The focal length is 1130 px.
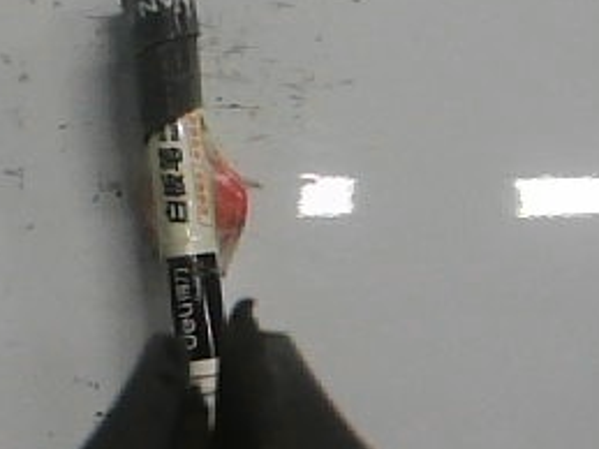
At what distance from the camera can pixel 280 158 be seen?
0.332 m

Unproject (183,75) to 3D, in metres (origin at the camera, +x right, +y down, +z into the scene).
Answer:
(-0.031, -0.041, 0.305)

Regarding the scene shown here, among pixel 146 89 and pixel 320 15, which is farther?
pixel 320 15

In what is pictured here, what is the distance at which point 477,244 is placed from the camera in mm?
335

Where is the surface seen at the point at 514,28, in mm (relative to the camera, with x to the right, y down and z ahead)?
(64, -58, 339)

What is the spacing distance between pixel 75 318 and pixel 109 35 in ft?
0.273

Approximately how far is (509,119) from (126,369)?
0.134 metres

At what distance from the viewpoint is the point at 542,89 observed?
1.112ft

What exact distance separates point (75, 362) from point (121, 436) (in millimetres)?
232

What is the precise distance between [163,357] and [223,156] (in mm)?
218

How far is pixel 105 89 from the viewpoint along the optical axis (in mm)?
329

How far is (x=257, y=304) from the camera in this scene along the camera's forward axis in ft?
1.079

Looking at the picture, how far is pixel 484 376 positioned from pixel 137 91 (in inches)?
5.05

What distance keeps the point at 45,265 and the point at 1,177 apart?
0.029 metres

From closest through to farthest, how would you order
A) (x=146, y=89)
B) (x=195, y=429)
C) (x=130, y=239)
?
(x=195, y=429) → (x=146, y=89) → (x=130, y=239)

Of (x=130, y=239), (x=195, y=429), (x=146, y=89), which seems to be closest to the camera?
(x=195, y=429)

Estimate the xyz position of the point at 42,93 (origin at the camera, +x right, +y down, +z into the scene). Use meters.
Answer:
(-0.075, -0.038, 0.328)

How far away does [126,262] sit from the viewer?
0.327 meters

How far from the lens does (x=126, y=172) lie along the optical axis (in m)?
0.328

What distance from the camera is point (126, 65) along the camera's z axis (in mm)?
330

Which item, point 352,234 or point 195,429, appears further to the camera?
point 352,234

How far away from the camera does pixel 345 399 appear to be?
0.331 meters
